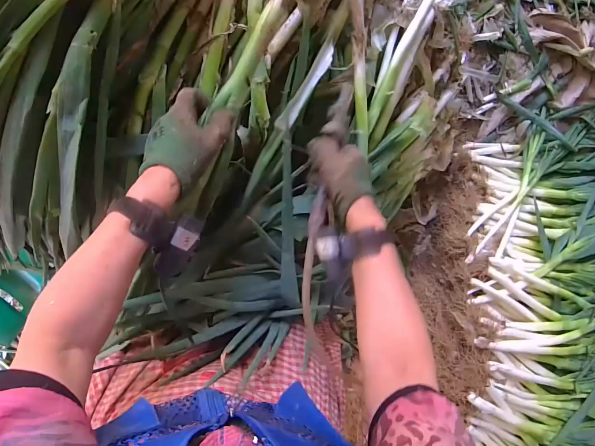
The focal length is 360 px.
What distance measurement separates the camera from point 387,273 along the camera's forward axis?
0.414 meters

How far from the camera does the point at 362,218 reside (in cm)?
43.9

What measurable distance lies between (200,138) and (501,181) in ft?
3.403

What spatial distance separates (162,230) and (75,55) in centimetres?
23.0

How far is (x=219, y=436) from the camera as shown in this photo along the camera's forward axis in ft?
0.635

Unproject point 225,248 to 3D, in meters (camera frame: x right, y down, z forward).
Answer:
(-0.112, 0.040, 0.550)

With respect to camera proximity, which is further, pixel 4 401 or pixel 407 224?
pixel 407 224

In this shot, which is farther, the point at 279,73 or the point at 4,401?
the point at 279,73

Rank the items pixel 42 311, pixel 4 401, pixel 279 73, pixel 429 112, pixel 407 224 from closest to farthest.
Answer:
1. pixel 4 401
2. pixel 42 311
3. pixel 279 73
4. pixel 429 112
5. pixel 407 224

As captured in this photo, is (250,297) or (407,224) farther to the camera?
(407,224)

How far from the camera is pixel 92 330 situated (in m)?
0.278

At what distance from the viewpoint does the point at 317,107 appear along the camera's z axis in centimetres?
59.4

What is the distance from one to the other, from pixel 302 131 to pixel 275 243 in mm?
197

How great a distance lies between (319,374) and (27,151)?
1.904ft

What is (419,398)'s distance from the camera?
0.942 feet

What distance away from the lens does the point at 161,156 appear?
0.345m

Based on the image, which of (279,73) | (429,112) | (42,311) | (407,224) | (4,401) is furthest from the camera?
(407,224)

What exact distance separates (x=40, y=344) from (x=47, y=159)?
0.253 m

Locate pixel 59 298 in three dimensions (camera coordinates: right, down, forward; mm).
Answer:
(-202, 68, 252)

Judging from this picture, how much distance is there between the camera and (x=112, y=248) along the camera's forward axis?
11.63 inches

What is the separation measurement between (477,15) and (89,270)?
118.4 cm

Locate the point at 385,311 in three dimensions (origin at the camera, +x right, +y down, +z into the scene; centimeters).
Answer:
(10.5, 10.1, 39.6)

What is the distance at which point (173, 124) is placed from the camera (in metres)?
0.355
